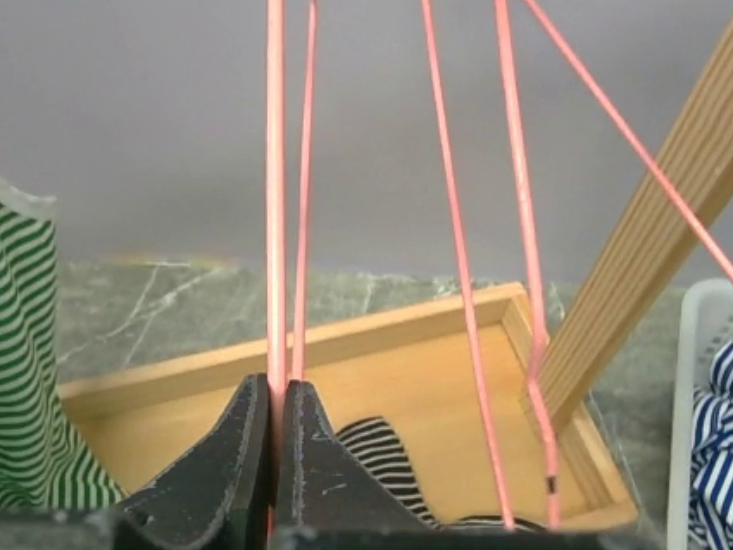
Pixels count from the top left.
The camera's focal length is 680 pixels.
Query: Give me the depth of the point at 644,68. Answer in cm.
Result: 54.0 cm
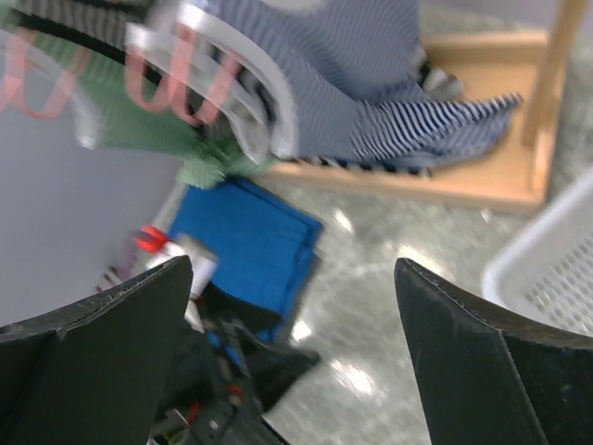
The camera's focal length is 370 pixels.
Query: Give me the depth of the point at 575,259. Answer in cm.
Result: 43.3 cm
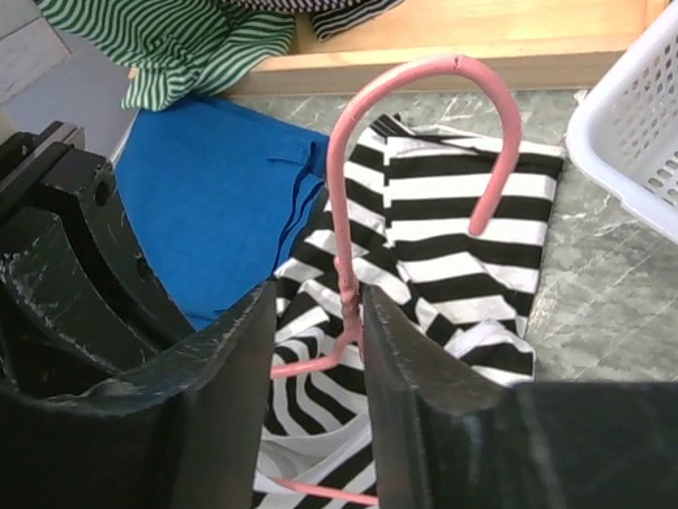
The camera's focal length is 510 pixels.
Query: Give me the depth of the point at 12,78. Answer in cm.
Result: 9.8 cm
